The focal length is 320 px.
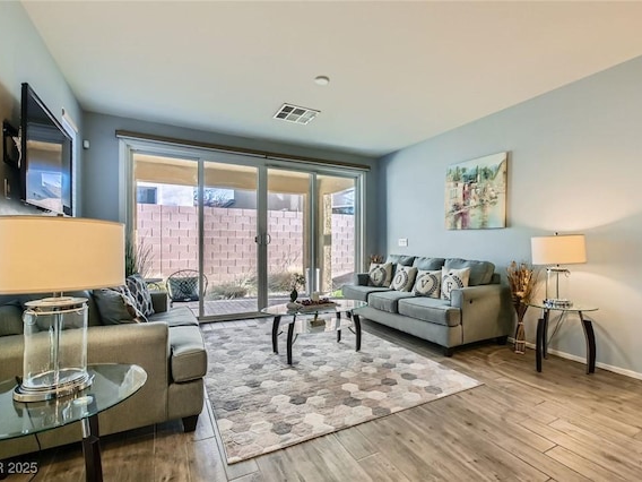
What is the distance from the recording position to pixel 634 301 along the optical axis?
8.59ft

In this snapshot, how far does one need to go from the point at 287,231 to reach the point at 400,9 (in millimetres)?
3599

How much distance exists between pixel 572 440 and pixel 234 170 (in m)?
4.69

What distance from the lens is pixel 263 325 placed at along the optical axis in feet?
14.4

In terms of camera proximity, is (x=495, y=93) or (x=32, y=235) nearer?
(x=32, y=235)

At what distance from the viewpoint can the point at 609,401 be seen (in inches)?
87.5

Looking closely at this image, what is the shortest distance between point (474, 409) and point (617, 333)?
1677 mm

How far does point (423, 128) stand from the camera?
4379 millimetres

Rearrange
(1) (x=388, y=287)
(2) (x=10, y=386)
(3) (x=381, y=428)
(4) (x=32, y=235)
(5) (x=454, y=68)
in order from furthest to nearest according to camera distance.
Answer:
1. (1) (x=388, y=287)
2. (5) (x=454, y=68)
3. (3) (x=381, y=428)
4. (2) (x=10, y=386)
5. (4) (x=32, y=235)

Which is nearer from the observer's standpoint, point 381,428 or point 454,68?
point 381,428

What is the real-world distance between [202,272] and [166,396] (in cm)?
290

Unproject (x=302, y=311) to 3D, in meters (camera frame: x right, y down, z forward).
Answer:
(-0.17, 0.68, 3.12)

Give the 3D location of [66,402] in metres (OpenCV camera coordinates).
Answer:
(-0.93, 0.59, 1.23)

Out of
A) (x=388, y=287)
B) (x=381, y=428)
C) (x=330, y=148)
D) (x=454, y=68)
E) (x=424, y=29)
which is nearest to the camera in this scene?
(x=381, y=428)

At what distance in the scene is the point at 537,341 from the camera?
8.95 ft

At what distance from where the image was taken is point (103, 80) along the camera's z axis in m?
3.24

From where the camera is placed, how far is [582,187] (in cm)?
298

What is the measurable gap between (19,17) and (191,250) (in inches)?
114

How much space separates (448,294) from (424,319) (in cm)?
44

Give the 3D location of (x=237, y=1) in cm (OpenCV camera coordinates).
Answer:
(-52, -153, 210)

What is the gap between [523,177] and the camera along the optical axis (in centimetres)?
351

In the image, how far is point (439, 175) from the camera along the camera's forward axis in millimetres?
4603

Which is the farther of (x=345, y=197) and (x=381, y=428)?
(x=345, y=197)
